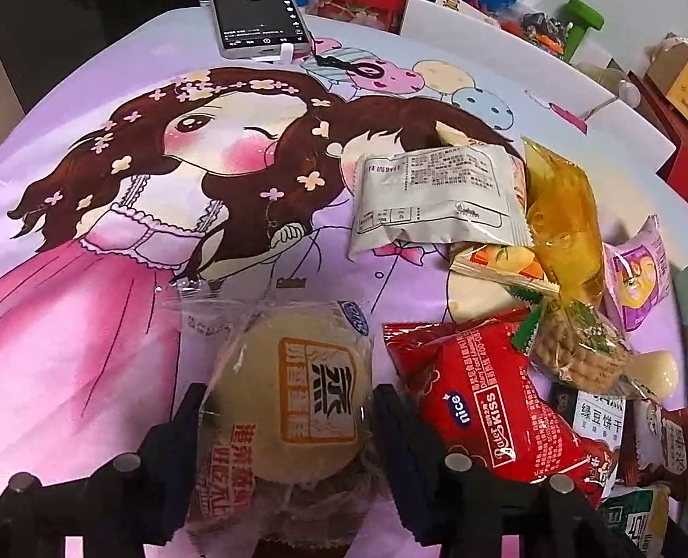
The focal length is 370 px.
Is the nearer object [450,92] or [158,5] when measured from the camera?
[450,92]

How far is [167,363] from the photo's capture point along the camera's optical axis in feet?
0.444

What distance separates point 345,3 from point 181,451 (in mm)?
580

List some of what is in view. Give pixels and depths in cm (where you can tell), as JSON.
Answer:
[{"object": "clear wrapper", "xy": [295, 384]}, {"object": "phone", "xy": [253, 6], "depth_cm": 25.6}, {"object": "red packet", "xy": [488, 401], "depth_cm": 11.7}]

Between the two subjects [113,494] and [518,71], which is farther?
[518,71]

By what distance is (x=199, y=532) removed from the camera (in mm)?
107

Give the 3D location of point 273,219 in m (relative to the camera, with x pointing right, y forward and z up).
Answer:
(-0.034, 0.177, 0.030)

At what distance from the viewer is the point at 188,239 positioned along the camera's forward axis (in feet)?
0.543

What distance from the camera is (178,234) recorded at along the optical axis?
0.165 metres

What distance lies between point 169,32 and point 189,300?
28.5cm

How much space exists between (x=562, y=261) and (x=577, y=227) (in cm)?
2.1

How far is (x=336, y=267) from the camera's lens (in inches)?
6.77

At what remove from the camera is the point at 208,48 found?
25.0 cm

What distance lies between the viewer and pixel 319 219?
182mm

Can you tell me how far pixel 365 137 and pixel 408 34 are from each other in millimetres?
261

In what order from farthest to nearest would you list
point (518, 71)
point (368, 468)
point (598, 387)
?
1. point (518, 71)
2. point (598, 387)
3. point (368, 468)

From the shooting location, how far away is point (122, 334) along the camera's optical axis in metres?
0.136

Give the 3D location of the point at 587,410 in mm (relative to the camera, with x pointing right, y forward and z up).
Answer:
(118, 139, -58)
